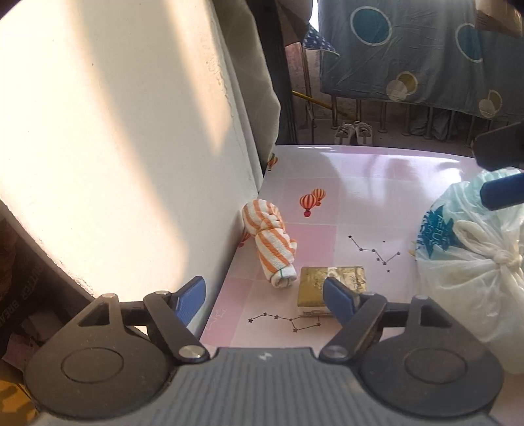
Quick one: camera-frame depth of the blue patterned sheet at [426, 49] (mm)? 782 millimeters
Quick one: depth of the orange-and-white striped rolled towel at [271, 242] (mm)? 293 millimeters
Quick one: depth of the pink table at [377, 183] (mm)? 377 millimeters
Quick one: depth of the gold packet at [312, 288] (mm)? 252 millimeters
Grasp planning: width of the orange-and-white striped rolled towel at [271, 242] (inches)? 1.6 inches
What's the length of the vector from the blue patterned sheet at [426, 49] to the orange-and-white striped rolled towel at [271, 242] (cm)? 129.4 centimeters
